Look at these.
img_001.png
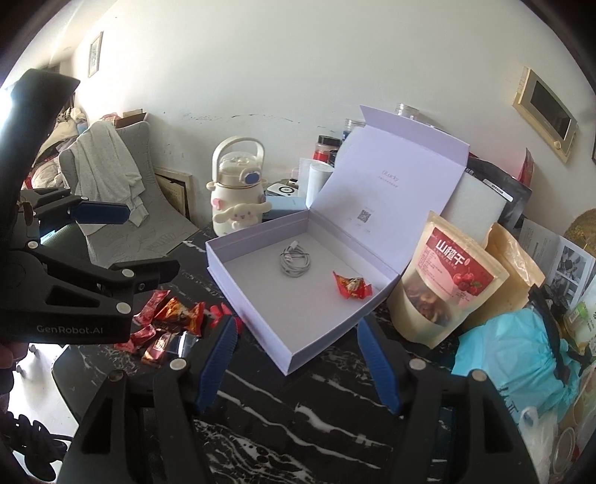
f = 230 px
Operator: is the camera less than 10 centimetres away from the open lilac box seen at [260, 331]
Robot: no
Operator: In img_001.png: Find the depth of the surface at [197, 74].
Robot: About 59.6 centimetres.
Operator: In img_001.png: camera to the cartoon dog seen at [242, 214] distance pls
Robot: About 36.5 centimetres.
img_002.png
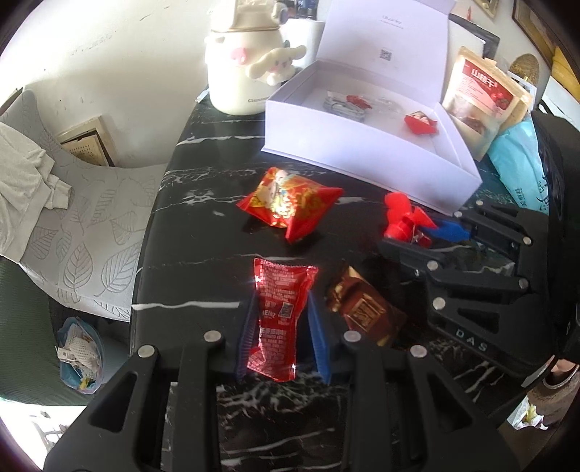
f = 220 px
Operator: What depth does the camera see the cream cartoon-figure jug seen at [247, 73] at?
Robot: I'd say 17.8 centimetres.
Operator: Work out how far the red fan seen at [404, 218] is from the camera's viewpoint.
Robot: Roughly 15.0 centimetres from the viewpoint.
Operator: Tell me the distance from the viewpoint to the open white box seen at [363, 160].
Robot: Approximately 18.8 centimetres.
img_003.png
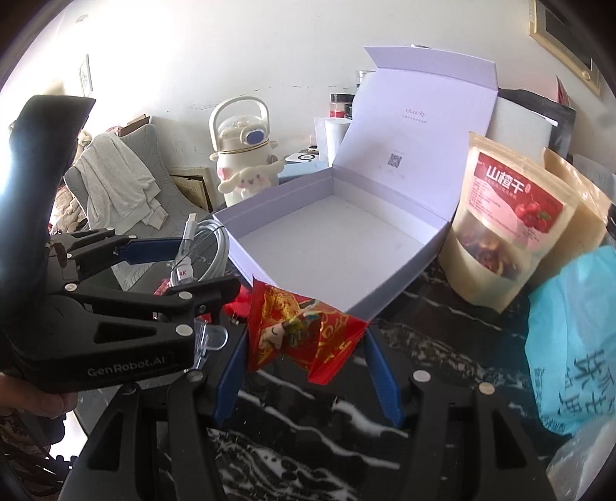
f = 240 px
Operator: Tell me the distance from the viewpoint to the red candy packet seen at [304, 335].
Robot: It's roughly 10.5 centimetres from the lens.
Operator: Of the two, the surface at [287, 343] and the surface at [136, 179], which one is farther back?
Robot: The surface at [136, 179] is deeper.
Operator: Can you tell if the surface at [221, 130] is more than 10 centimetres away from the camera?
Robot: yes
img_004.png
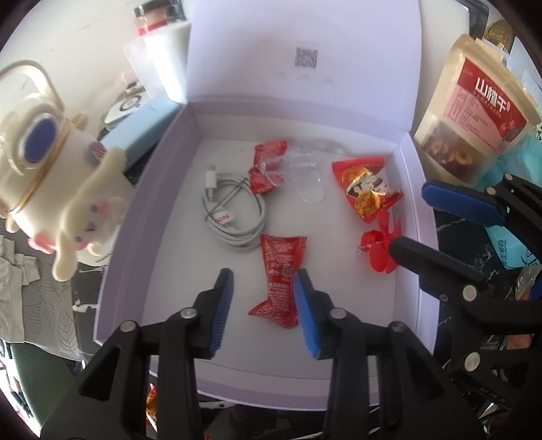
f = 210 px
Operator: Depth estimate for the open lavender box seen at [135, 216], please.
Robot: Somewhere near 13.3 centimetres.
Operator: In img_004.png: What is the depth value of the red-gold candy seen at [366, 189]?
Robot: Around 16.2 centimetres.
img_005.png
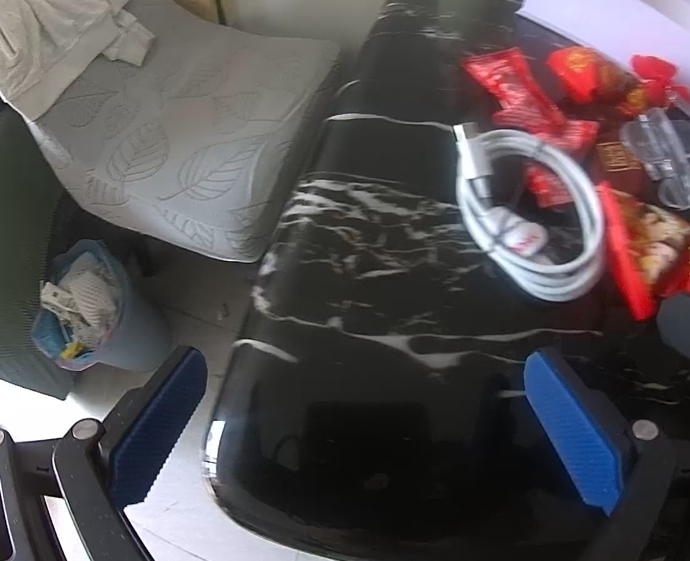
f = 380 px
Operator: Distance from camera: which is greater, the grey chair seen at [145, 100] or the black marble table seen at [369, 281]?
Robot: The grey chair is further away.
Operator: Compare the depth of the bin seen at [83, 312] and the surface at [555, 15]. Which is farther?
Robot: The bin seen at [83, 312] is farther.
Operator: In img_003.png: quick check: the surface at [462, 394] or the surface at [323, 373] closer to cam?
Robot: The closer one is the surface at [462, 394].
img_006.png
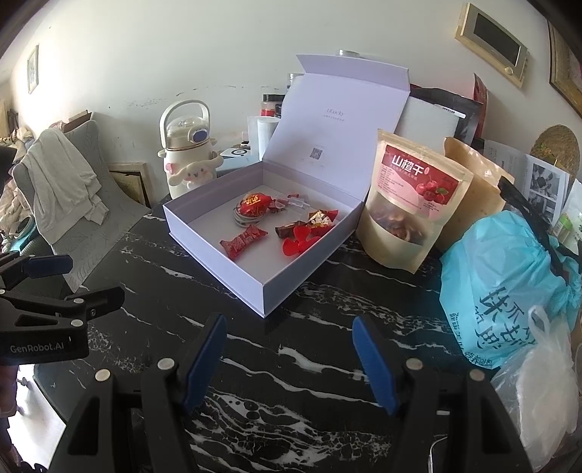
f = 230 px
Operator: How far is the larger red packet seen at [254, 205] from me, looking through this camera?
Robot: Close to 34.8 centimetres.
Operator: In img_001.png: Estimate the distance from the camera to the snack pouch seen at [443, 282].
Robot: Close to 25.8 centimetres.
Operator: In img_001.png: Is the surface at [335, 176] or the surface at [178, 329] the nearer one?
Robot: That's the surface at [178, 329].
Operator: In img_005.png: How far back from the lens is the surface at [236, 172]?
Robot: I'd say 52.2 centimetres.
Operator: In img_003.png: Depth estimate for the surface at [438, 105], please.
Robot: It's 24.4 centimetres away.
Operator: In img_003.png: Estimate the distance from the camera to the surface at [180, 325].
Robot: It's 8.6 centimetres away.
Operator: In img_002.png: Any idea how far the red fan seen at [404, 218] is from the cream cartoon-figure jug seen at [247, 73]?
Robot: It comes to 19.7 centimetres.
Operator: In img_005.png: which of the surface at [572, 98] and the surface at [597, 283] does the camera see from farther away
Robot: It would be the surface at [572, 98].
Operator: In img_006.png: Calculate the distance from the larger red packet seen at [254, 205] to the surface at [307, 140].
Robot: Estimated: 16.3 centimetres.
